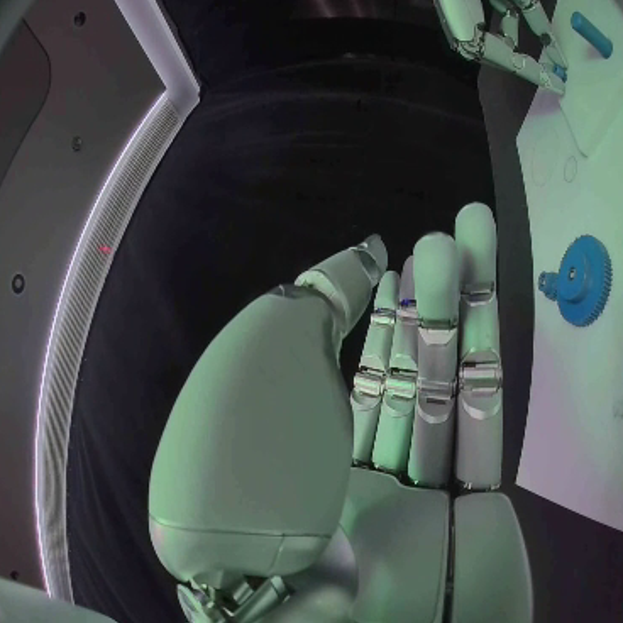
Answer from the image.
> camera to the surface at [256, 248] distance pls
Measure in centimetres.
69.2 centimetres
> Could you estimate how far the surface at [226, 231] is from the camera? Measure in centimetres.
76.4 centimetres
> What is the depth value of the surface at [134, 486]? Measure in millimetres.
598 millimetres
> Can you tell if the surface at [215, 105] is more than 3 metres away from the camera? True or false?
false
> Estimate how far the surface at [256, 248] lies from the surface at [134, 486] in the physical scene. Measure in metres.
0.818 metres
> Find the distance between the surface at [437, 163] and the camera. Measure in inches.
22.6 inches
